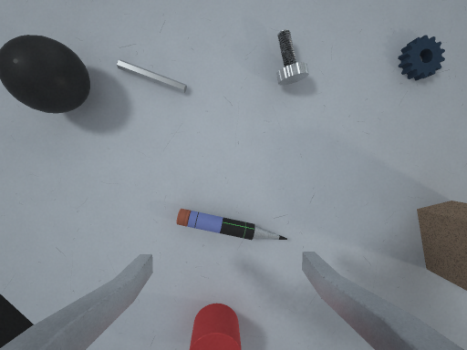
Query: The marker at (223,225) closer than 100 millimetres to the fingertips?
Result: Yes
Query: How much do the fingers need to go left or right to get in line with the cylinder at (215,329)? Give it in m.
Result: Left 0.011 metres
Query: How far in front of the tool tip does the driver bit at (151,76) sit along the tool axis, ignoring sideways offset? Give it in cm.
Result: Roughly 8.1 centimetres
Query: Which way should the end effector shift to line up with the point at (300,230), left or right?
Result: Right
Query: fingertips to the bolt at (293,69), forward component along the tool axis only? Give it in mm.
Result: Roughly 64 millimetres
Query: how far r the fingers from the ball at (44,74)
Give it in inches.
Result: Roughly 7.4 inches
